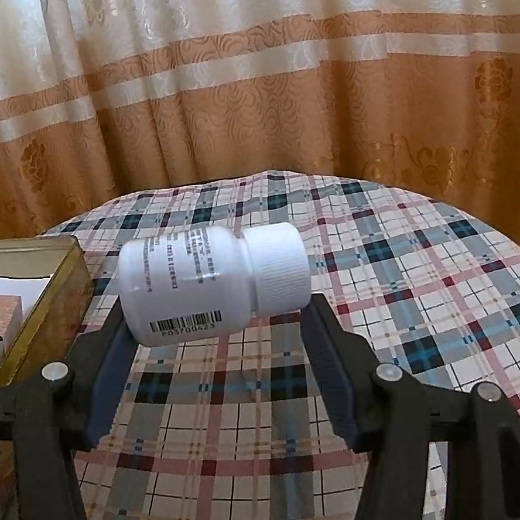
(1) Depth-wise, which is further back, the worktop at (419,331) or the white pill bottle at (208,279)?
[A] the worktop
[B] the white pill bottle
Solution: A
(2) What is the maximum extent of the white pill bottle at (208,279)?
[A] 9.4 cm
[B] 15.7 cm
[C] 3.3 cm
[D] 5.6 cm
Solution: D
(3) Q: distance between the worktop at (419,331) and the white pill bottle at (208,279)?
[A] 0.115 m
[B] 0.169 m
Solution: B
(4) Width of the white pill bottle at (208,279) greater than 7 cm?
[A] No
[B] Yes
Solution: A
